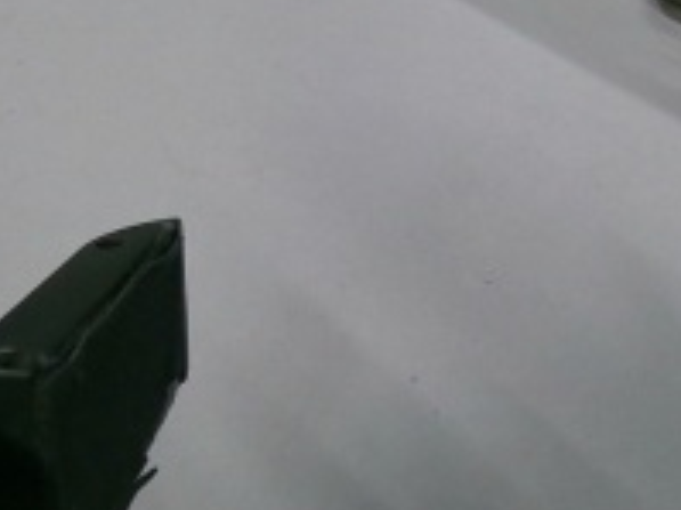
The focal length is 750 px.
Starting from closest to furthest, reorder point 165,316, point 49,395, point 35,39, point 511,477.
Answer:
point 49,395 < point 165,316 < point 511,477 < point 35,39

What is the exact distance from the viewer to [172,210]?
169 millimetres

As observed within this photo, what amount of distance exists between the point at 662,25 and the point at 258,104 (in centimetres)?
10.7

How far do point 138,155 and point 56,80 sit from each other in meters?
0.040

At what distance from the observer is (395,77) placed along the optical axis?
18.6 cm

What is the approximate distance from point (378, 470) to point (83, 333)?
0.074 metres

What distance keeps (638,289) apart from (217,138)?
0.101 metres

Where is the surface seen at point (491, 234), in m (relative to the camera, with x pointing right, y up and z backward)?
(0.032, 0.004, -0.155)

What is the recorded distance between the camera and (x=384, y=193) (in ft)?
0.541

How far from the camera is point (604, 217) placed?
0.155 m

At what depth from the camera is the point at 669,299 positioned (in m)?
0.142

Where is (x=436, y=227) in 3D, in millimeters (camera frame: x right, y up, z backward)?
(21, 6, -158)

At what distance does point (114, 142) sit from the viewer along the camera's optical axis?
183mm

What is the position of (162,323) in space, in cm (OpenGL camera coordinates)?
(-2.0, -0.8, -8.8)

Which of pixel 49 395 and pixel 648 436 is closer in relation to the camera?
pixel 49 395

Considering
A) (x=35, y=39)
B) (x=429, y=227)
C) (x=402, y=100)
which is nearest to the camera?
(x=429, y=227)

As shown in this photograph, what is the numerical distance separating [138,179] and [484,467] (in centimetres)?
10.1

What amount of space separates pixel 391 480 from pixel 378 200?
0.061m

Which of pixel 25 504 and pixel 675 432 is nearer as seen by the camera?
pixel 25 504

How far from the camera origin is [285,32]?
20.0 cm

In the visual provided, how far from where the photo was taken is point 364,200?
0.540 ft

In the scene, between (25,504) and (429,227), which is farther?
(429,227)

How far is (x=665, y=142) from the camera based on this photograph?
16.5 cm
